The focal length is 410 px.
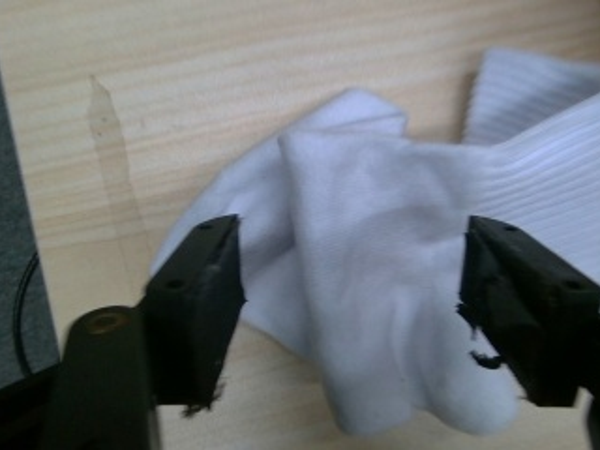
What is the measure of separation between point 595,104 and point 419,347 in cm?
8.1

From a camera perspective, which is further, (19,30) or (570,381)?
(19,30)

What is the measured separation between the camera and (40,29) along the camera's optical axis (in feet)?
0.47

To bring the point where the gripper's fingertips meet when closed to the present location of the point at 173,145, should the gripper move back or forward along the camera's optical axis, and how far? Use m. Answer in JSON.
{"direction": "forward", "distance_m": 0.026}

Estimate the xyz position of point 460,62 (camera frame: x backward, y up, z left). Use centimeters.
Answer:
(-13.8, 5.6, -5.6)

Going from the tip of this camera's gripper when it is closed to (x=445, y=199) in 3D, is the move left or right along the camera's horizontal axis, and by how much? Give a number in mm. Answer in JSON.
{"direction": "right", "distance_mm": 23}

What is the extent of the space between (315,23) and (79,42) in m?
0.08

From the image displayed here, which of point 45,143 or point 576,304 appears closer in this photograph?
point 576,304

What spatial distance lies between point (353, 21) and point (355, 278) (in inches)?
3.54

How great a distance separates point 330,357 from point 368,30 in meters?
0.11

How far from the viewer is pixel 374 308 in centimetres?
11.3

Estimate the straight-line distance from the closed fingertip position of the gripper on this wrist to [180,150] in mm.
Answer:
69

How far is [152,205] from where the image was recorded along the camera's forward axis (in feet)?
0.45

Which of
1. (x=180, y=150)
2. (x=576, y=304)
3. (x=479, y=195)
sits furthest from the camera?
(x=180, y=150)

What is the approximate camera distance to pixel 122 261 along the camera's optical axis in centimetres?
13.8

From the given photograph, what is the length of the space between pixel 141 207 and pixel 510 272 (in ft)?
0.37

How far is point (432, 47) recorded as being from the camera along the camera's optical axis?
13.9cm

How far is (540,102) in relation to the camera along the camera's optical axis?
12.2 cm

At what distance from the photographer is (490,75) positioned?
128mm

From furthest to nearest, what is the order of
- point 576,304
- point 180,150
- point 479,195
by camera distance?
1. point 180,150
2. point 479,195
3. point 576,304

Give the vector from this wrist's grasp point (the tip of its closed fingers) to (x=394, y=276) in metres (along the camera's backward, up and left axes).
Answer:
(-0.002, -0.007, -0.012)

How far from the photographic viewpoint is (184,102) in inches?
5.50

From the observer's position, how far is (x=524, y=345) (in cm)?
7.2

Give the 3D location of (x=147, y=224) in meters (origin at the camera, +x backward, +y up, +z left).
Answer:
(-0.138, 0.000, 0.051)

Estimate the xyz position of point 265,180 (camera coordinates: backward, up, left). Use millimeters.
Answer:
(-111, 12, 9)
